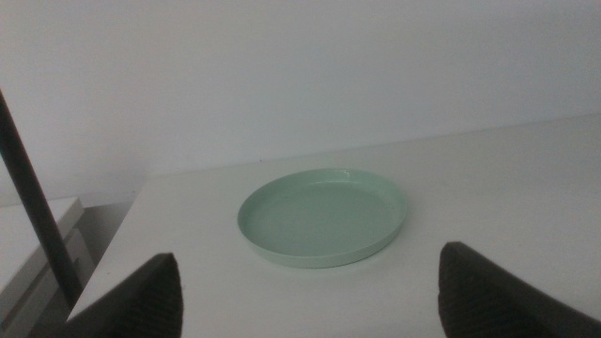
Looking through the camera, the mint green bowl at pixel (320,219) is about 46.3 cm away.
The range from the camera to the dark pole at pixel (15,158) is 37.0 cm.
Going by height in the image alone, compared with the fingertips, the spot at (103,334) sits lower.
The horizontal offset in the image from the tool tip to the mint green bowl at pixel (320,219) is 1.8 cm to the right.
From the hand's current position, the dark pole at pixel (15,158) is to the left.
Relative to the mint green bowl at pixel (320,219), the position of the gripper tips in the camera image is lower.
